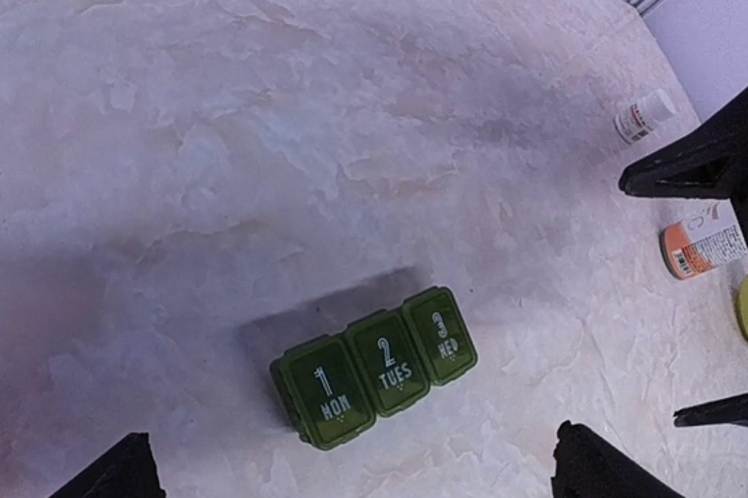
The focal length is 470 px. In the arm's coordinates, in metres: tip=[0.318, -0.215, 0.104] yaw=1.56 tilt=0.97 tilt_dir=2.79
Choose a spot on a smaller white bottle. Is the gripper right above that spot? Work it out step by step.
Smaller white bottle: at (640, 119)
Where the gripper would land: (251, 448)
Offset right in the image ≈ 0.338 m
Offset up in the image ≈ 0.258 m
Image right, in the arm's axes = (cos(yaw), sin(yaw)) = (cos(1.56), sin(1.56)) = (0.011, 1.000)
Image up, in the arm's axes = (-sin(yaw), cos(yaw)) = (-1.000, 0.011)
Move = offset right × image right + offset up × image up = 0.338 × (0.011, 1.000) + 0.258 × (-1.000, 0.011) = (-0.254, 0.341) m
Target = tip + move = (0.318, -0.215) + (-0.254, 0.341) = (0.064, 0.126) m
Length of the move = √((-0.254)² + 0.341²) = 0.425 m
Lined up (within 0.02 m)? 0.425 ≥ 0.02, so no
